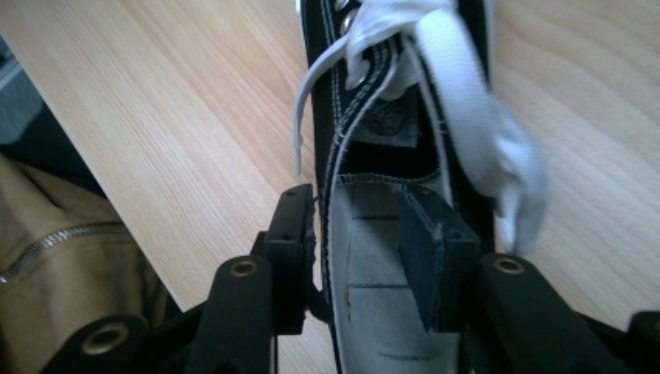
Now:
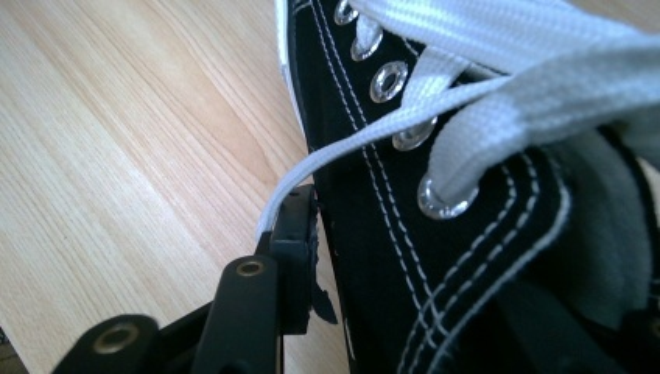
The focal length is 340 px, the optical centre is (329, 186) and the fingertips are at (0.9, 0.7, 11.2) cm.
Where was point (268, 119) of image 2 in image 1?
[288, 55]
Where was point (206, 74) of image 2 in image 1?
[246, 25]
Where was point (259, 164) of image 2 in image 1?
[282, 89]
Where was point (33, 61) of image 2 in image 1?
[124, 20]
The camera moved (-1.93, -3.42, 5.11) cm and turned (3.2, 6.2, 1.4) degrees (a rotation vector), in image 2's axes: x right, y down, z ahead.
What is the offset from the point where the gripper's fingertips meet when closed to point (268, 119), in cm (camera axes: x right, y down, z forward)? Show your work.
Match in image 1: (288, 55)
Lens distortion: small
Without the rotation = (288, 55) rotated by (-3.2, -6.2, -1.4) degrees = (248, 76)
Disparity in y = 76 - 119 = -43 px
Pixels from centre = 76 - 186 = -110 px
Depth = (focal length * move down - pixels from centre * move ahead) / disparity = (340 * (-3.42) - (-110) * 5.11) / (-43) = (-1162.8 - (-562.1)) / (-43) = -600.7 / (-43) = 14.0 cm
Right of the camera = (x - centre x) * depth / focal length = (268 - 329) * 14.0 / 340 = -2.5 cm
Down from the camera = (y - centre y) * depth / focal length = (119 - 186) * 14.0 / 340 = -2.8 cm
From the fingertips = (right, down, depth) - fingertips = (-2.5, -2.8, 14.0) - (0.9, 0.7, 11.2) = (-3.4, -3.5, 2.8) cm
Between the fingers? no
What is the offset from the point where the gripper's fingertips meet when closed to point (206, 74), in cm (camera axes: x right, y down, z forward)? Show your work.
Match in image 1: (246, 25)
Lens distortion: small
Without the rotation = (246, 25) rotated by (-3.2, -6.2, -1.4) degrees = (205, 45)
Disparity in y = 45 - 74 = -29 px
Pixels from centre = 45 - 186 = -141 px
Depth = (focal length * move down - pixels from centre * move ahead) / disparity = (340 * (-3.42) - (-141) * 5.11) / (-29) = (-1162.8 - (-720.51)) / (-29) = -442.29 / (-29) = 15.3 cm
Right of the camera = (x - centre x) * depth / focal length = (206 - 329) * 15.3 / 340 = -5.5 cm
Down from the camera = (y - centre y) * depth / focal length = (74 - 186) * 15.3 / 340 = -5.0 cm
From the fingertips = (right, down, depth) - fingertips = (-5.5, -5.0, 15.3) - (0.9, 0.7, 11.2) = (-6.4, -5.7, 4.1) cm
Between the fingers? no
